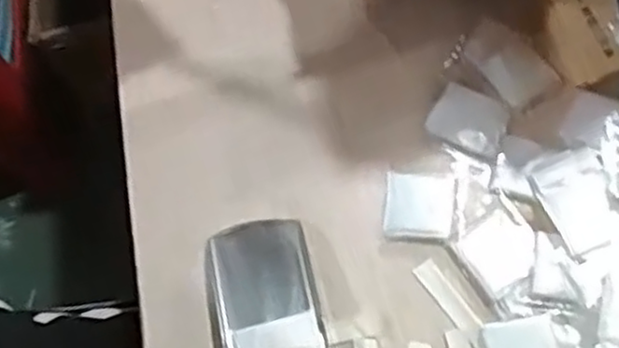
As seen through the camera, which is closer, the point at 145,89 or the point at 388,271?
the point at 388,271

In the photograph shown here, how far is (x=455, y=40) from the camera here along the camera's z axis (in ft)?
1.523

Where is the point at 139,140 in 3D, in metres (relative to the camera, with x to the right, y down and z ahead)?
(-0.099, -0.020, 0.449)

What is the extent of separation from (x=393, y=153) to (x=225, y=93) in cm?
11.0

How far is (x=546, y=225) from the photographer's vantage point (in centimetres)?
42.3

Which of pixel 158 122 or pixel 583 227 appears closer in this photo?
pixel 583 227

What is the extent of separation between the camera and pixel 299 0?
1.574 ft

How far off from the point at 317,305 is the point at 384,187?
0.080 meters

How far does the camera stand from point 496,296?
404 mm

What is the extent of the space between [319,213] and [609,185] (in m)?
0.170

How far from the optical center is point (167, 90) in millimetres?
459

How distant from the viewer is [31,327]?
450mm

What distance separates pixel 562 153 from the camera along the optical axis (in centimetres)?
42.7

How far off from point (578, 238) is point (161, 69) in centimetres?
26.9

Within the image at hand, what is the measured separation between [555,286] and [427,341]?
7.9 cm

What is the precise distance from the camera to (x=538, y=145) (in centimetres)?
43.5

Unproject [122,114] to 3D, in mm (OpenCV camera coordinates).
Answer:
(-111, -36, 457)

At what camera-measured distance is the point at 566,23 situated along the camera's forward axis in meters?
0.436

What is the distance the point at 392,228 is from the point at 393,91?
0.292 ft

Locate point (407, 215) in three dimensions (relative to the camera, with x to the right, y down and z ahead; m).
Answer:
(0.058, 0.025, 0.424)
